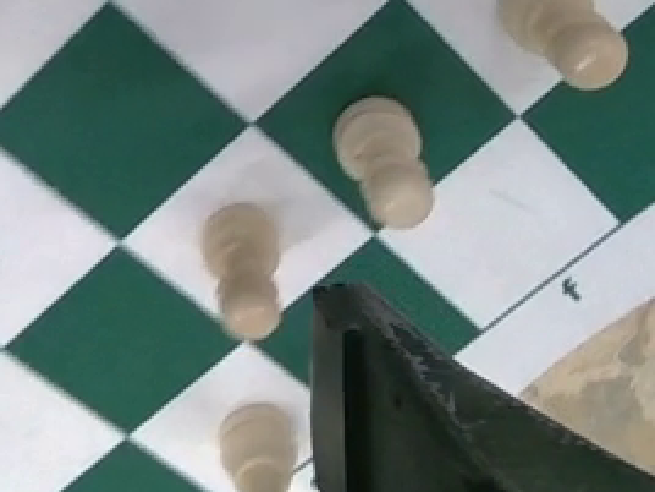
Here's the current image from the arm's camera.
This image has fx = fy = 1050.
> Compute the depth of the spot at (6, 108) in camera coordinates.
18.9 centimetres
> camera to the spot at (380, 312) distance pls
13.4 centimetres
> The spot at (3, 485) nearer to the lens than the spot at (389, 20)? (yes/no)
no
> How much distance lies between the spot at (597, 204) and the spot at (389, 20), point to point?
6.3 centimetres
> What's the spatial distance between the spot at (6, 108) and the spot at (380, 312)?
9.2 centimetres
> Does the spot at (597, 204) fall at a range of less than 13 centimetres from the camera? (yes/no)
no
> Find the depth of the spot at (634, 201).
22.5 centimetres
